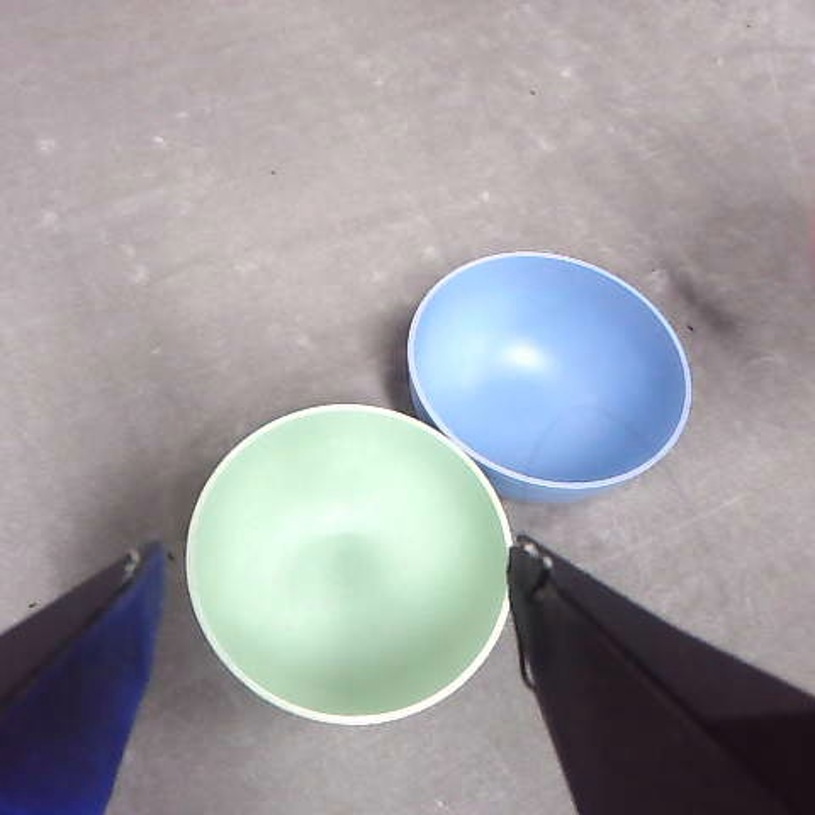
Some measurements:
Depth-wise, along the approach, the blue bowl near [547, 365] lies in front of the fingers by 34.4 cm.
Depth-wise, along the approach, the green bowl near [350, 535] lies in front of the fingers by 26.0 cm.
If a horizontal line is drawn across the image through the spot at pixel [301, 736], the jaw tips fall above it.
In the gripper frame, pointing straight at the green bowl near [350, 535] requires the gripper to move down.
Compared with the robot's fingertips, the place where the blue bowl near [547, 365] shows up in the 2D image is higher.
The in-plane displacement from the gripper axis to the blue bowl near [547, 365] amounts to 13.0 cm to the right and 7.1 cm down.
